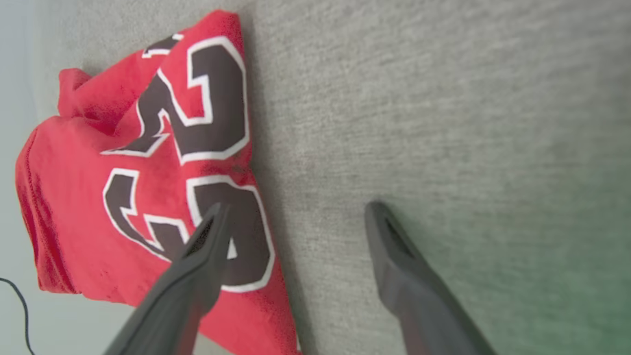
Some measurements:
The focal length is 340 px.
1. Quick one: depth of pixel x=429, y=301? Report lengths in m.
0.071 m.
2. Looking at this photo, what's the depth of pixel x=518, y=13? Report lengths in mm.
67 mm.
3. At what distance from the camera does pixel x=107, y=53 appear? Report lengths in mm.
Estimated at 209 mm.
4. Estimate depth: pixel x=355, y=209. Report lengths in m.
It's roughly 0.102 m from the lens.
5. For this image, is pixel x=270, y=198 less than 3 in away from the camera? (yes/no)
No
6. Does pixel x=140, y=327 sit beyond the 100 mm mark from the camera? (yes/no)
No
